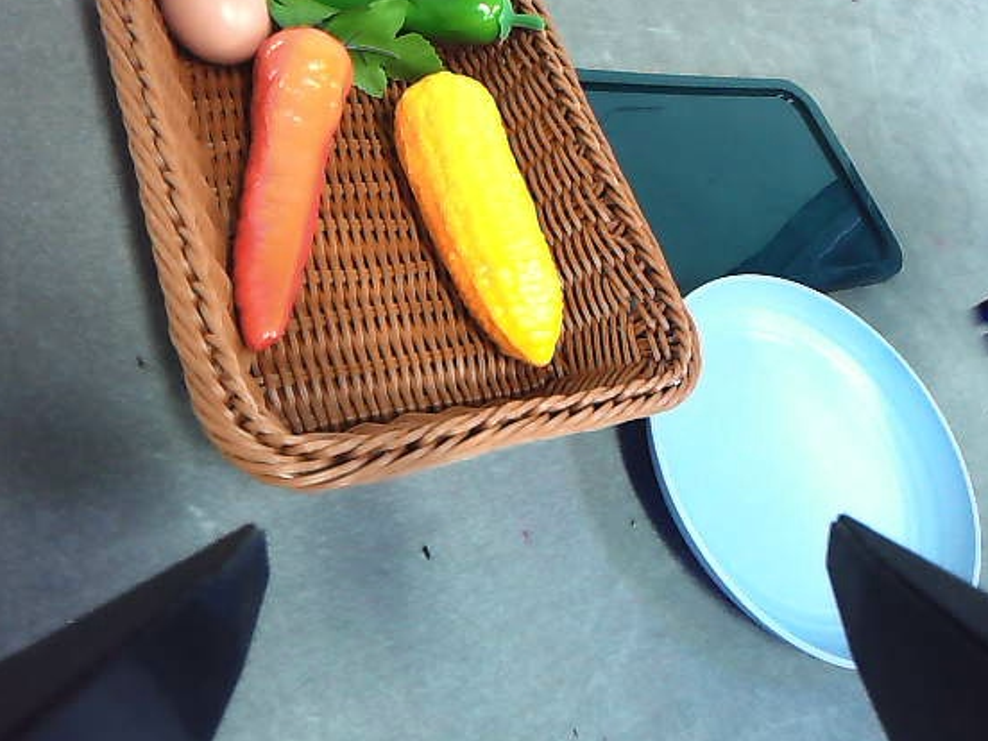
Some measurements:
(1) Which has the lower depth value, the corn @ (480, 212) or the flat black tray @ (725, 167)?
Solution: The corn is nearer the lens.
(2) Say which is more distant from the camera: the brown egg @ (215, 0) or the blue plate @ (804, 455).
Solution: That would be the blue plate.
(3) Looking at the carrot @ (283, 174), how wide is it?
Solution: Probably around 2.9 cm.
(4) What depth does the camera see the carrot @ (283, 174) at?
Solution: Roughly 31.1 cm from the viewpoint.
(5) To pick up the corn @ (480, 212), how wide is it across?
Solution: roughly 4.5 cm
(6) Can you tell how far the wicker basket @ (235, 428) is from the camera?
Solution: The wicker basket @ (235, 428) sits about 23.4 cm away.
